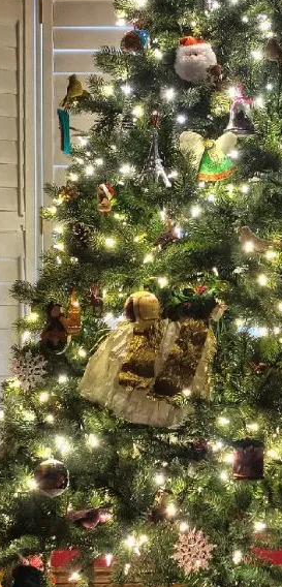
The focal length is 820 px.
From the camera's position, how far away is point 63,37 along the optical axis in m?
3.13

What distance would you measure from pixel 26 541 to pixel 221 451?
0.53m

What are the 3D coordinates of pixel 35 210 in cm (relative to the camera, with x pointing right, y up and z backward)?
(-40, 31, -309)

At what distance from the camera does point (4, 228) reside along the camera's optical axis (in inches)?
120

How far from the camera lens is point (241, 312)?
6.46 ft

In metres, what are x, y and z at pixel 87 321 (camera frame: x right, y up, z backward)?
(-0.14, -0.08, -2.18)

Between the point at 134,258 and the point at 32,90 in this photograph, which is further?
the point at 32,90

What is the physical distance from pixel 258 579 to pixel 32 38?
2135 mm

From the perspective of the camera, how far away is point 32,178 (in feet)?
10.1

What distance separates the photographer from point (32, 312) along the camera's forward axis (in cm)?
214

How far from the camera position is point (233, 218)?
208 centimetres

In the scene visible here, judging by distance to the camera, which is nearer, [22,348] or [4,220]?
[22,348]

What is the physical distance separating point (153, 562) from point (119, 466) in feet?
0.83

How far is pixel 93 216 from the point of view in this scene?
214 cm

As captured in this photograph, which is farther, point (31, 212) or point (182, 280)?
point (31, 212)

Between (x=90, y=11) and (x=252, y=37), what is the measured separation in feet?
3.89

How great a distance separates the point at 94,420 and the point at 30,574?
39cm

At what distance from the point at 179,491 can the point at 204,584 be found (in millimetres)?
240

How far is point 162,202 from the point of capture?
2.05 metres

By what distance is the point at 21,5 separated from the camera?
10.2 ft

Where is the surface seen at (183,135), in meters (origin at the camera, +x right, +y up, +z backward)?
(0.11, 0.41, -2.11)
